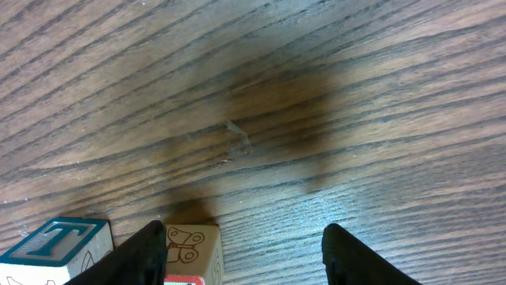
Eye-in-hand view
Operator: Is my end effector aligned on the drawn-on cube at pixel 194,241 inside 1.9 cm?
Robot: no
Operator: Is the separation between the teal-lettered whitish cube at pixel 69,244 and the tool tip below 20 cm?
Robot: yes
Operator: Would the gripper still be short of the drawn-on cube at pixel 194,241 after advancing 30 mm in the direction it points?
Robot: no
